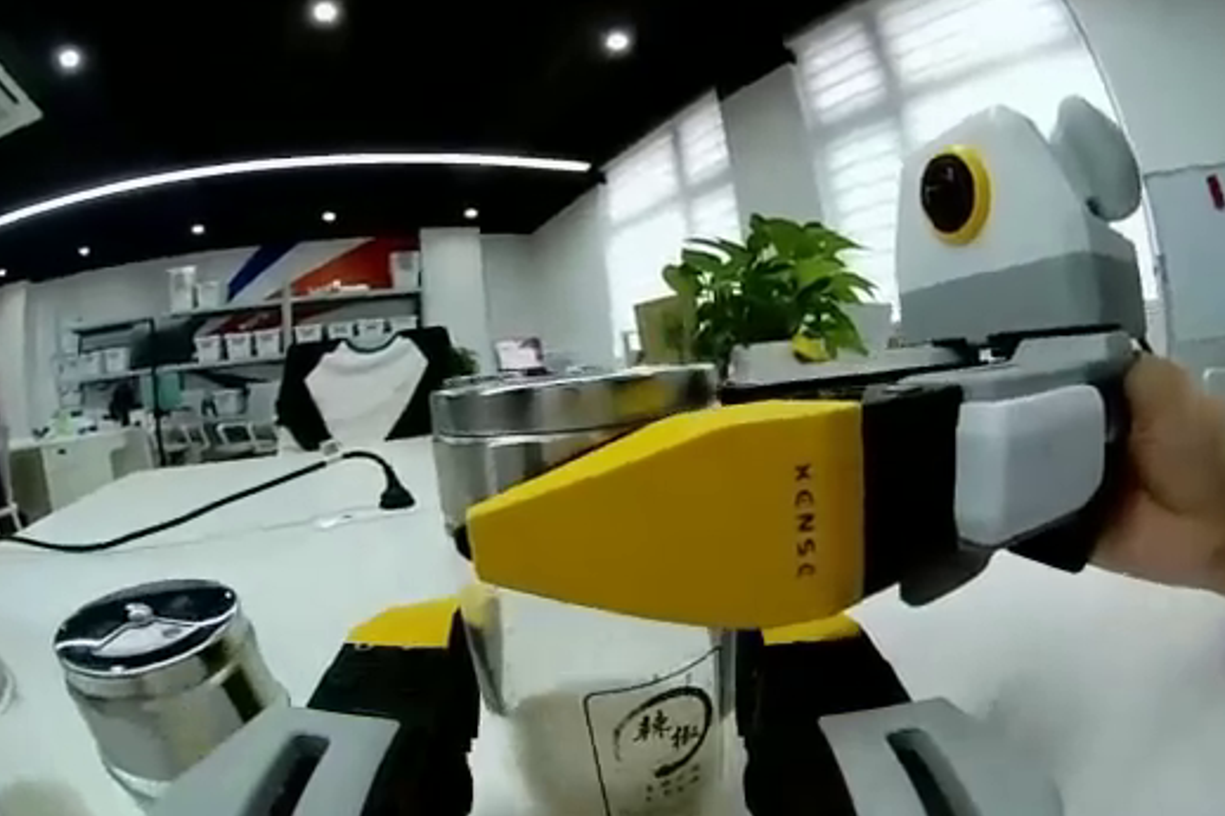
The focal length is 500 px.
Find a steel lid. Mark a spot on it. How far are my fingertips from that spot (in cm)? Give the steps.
Where the fingertips would meet: pixel (599, 573), depth ≈ 12.4 cm
Steel lid: pixel (601, 398), depth ≈ 6.6 cm
Forward = object depth - fingertip depth = 6.6 - 12.4 = -5.8 cm
Right of the fingertips ≈ 0.2 cm
Down from the fingertips ≈ -4.8 cm
Straight-line distance = √(forward² + right² + down²) = √((-5.8)² + 0.2² + (-4.8)²) = 7.5 cm
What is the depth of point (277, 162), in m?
2.760
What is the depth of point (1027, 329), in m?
0.088
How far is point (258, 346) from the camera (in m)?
3.967
